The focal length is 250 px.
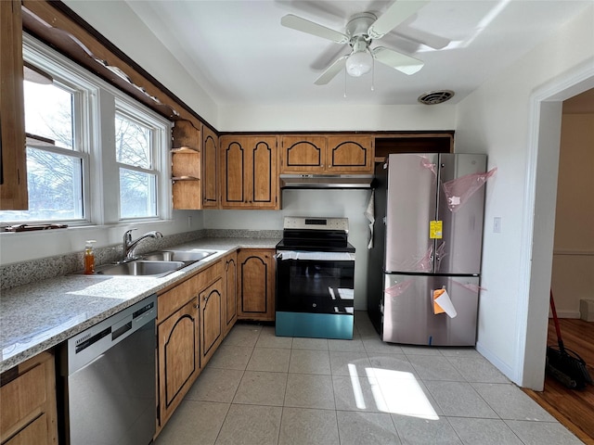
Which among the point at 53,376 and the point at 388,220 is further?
the point at 388,220

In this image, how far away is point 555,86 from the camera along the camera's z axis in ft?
5.11

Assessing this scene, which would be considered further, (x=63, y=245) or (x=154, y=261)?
(x=154, y=261)

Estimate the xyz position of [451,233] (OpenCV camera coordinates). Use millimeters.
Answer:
(1365, 94, 2188)

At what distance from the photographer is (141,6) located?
1.42m

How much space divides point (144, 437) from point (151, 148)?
2.10m

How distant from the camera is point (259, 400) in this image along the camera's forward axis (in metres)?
1.62

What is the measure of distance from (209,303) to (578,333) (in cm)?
368

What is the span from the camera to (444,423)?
1473mm

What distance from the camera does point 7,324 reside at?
777 mm

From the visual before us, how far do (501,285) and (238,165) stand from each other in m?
2.71

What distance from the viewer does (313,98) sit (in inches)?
104

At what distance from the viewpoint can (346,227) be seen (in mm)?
2850

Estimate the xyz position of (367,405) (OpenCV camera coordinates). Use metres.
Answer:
(0.45, 1.18, 1.60)

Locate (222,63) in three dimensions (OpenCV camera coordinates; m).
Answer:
(-0.60, -1.29, 2.00)

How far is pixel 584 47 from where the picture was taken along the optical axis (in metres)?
1.41

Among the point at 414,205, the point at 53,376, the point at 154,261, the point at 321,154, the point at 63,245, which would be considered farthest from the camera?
the point at 321,154

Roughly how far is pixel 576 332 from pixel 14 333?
4.25 m

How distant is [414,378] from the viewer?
1.86 m

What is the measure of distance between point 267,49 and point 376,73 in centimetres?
95

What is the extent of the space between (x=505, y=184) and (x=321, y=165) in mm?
1632

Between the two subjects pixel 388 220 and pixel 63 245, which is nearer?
pixel 63 245

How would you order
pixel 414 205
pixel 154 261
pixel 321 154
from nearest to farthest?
pixel 154 261 < pixel 414 205 < pixel 321 154
